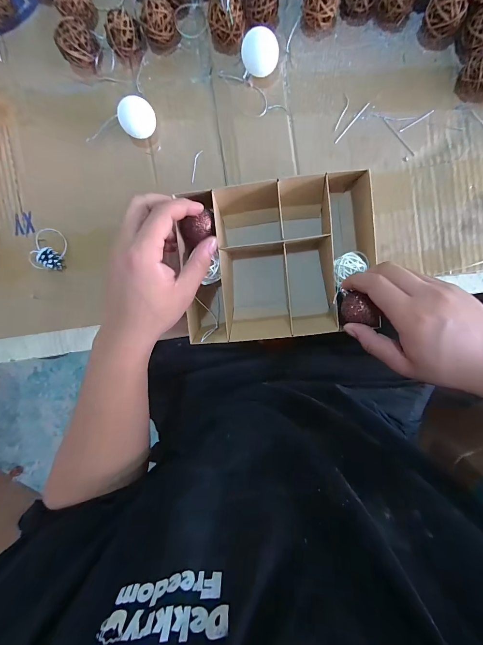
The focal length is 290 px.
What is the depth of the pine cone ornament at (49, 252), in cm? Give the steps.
Edge pixels: (49, 228), (49, 270)
Actual span ≈ 5.1 cm
Span in the image = 270 − 228 = 42 px
Depth = focal length × actual span / span in the image = 290 × 5.1 / 42 = 35.2 cm
